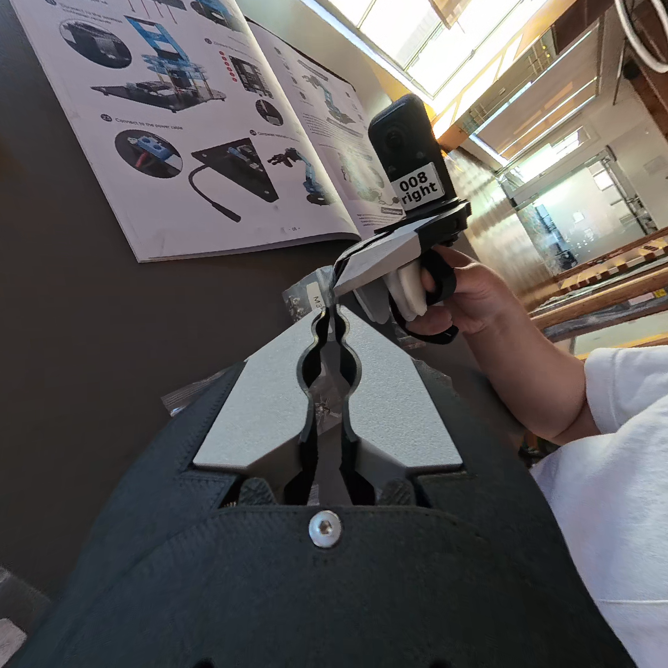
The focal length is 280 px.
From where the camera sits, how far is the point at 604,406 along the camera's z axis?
0.29 meters

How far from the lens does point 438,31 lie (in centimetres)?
400.3

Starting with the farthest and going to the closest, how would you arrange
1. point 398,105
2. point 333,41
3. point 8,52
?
point 333,41, point 398,105, point 8,52

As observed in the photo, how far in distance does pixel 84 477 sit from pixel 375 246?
0.17 meters

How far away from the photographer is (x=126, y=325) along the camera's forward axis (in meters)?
0.13

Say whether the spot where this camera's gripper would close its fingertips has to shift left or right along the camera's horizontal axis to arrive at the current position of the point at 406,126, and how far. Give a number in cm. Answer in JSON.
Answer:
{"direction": "right", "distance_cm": 5.6}

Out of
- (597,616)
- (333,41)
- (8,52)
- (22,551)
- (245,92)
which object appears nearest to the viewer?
(597,616)

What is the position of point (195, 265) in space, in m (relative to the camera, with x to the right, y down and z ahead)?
(-0.083, -0.041, 0.167)

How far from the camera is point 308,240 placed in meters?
0.23

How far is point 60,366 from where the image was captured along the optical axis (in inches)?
4.46

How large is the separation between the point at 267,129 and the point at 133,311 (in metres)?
0.19

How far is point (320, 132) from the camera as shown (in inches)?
12.75

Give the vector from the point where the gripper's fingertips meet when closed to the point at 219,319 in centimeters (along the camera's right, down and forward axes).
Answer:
(-6.6, 0.6, 1.1)

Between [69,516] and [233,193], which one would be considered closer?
[69,516]

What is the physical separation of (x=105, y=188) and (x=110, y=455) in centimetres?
13.7

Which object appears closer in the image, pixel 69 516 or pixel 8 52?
pixel 69 516

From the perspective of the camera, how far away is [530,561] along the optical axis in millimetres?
49

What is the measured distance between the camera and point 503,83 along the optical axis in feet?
15.36

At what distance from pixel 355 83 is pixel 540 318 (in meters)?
4.48

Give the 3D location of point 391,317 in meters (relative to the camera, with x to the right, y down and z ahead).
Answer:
(0.056, -0.016, 0.273)

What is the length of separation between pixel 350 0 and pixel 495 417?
480.3 centimetres

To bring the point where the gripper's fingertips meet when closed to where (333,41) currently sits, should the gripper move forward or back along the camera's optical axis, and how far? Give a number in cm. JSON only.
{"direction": "forward", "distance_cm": 34.3}

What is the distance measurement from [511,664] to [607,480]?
24.1cm

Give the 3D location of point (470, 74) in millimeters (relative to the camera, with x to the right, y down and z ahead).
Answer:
(2270, -4318, 4659)

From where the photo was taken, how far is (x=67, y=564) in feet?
0.31

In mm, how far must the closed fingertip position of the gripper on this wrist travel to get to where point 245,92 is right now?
217
